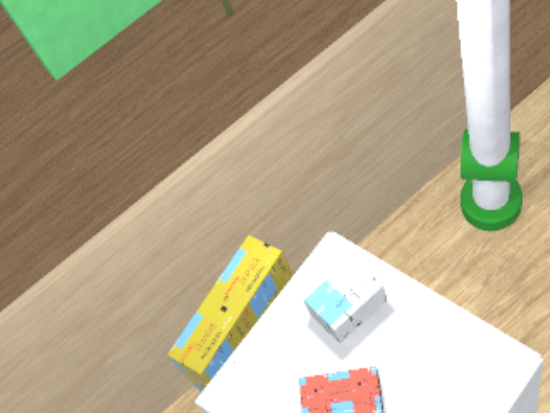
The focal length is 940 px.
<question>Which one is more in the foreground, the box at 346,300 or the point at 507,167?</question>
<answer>The box at 346,300.</answer>
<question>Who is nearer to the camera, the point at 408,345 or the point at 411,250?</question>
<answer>The point at 408,345.</answer>
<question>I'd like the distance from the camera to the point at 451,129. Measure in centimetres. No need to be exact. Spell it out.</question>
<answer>One hundred ninety-one centimetres.</answer>
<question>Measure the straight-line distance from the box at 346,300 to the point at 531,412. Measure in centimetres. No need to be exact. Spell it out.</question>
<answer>Thirty-one centimetres.</answer>
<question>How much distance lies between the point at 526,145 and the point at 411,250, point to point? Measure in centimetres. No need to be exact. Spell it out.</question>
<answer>Twenty-six centimetres.</answer>
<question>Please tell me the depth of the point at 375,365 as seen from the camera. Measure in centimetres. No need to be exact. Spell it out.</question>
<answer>One hundred ten centimetres.</answer>
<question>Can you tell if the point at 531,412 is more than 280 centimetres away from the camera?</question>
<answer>No.</answer>
